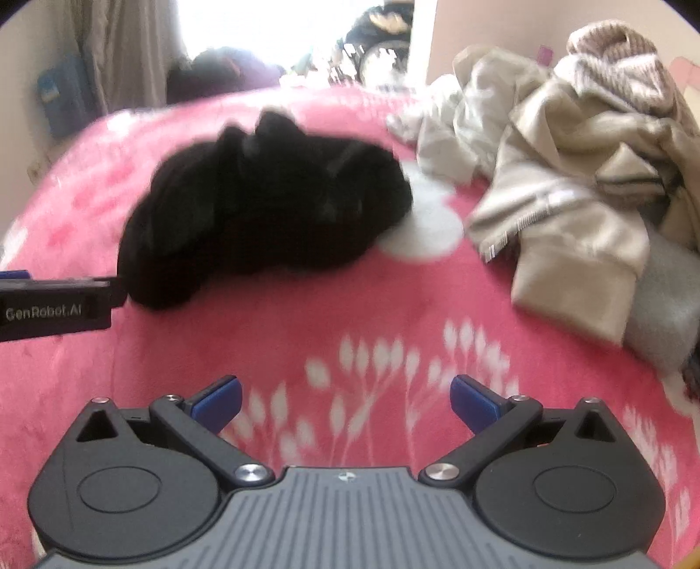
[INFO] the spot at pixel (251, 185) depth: 0.225 metres
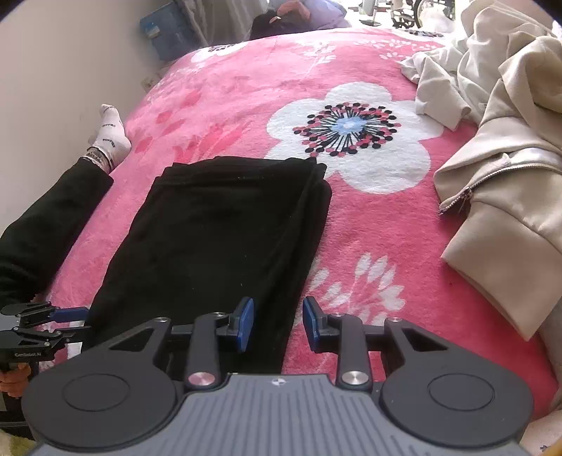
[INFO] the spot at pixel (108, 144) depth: 0.436 metres
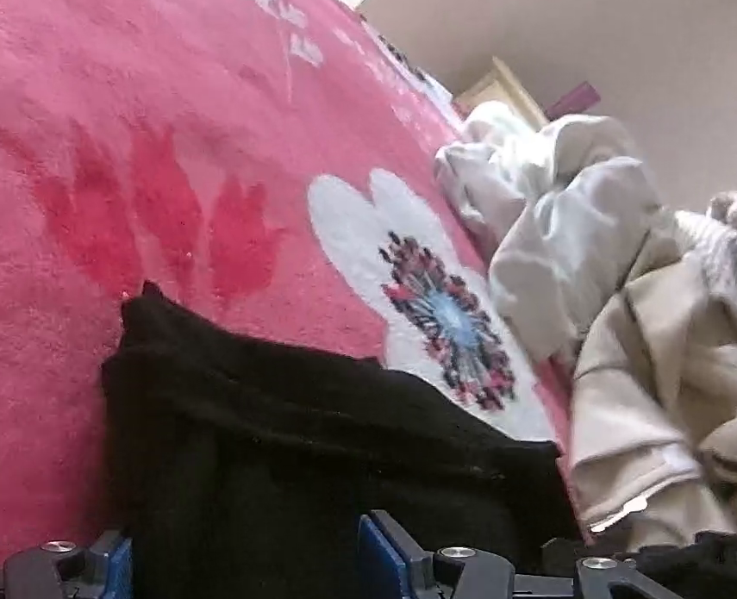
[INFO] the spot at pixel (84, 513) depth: 0.128 metres
